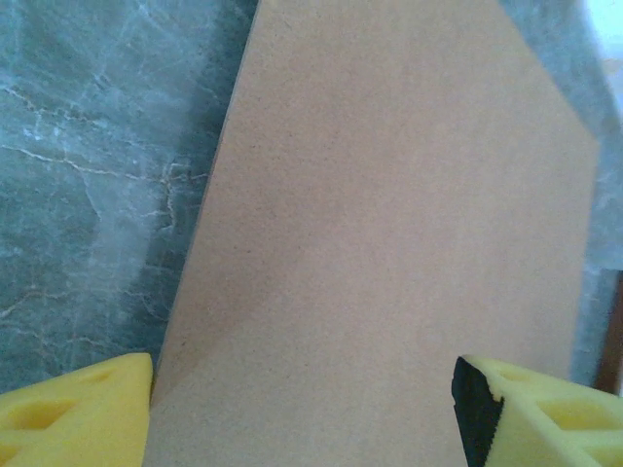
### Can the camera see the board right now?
yes

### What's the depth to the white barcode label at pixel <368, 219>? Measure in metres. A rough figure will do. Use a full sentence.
I can't spot any white barcode label.

